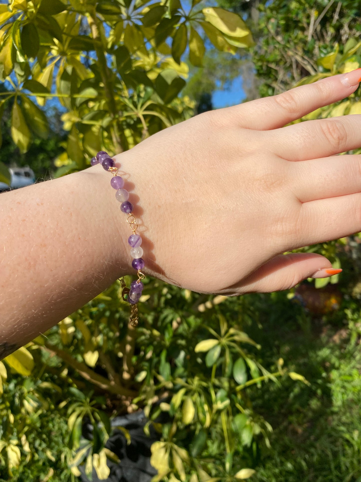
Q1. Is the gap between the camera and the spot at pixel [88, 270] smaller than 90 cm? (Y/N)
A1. Y.

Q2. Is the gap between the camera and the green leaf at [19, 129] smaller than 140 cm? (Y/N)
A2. Y.

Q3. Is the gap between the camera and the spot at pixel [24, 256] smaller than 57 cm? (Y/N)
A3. Y.

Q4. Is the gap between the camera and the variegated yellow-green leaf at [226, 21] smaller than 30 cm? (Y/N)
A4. N.

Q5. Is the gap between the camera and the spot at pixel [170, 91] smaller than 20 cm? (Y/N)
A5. N.

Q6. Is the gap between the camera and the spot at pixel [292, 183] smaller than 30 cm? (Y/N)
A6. N.

